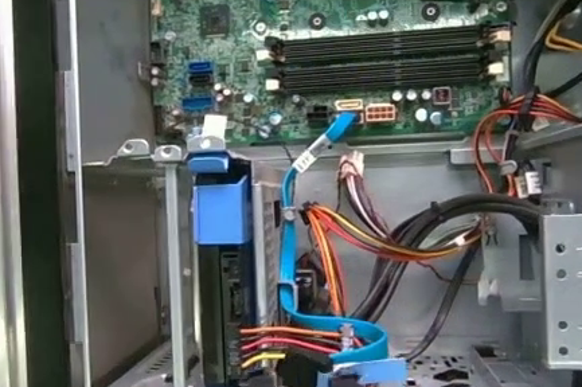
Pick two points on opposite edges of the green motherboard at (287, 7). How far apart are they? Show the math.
Real span ≈ 24.1 cm
Edge pixels: (151, 7), (508, 7)
Span in pixels = 508 - 151 = 357 px
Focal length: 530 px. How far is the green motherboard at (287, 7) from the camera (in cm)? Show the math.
Distance from the camera = focal length · real span / span in pixels = 530 · 24.1 / 357 = 35.8 cm
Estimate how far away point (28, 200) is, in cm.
23.1
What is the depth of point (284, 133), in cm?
36.8
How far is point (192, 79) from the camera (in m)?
0.37
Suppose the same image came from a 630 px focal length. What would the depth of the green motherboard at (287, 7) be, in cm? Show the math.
Distance from the camera = focal length · real span / span in pixels = 630 · 24.1 / 357 = 42.5 cm
